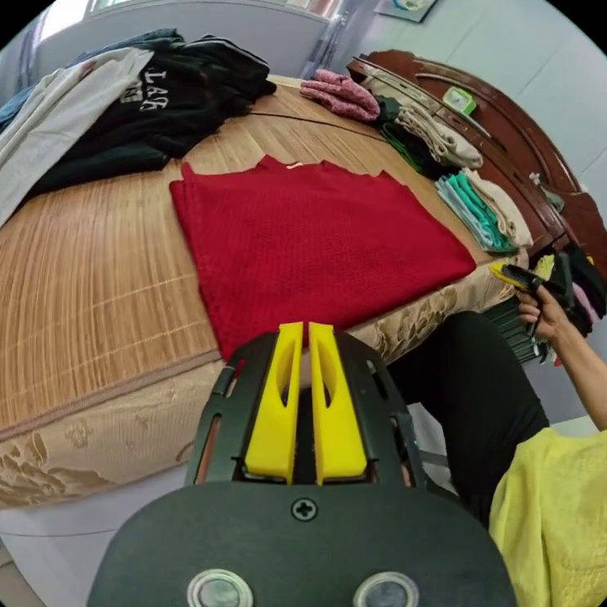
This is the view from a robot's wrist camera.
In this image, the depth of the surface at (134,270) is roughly 12.0 inches.
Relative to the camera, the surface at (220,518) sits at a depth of 1.5 inches.
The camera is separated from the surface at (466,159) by 35.8 inches.
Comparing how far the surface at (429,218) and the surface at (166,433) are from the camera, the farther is the surface at (429,218).
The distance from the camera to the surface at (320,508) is 1.7 inches.
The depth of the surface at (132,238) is 13.1 inches.
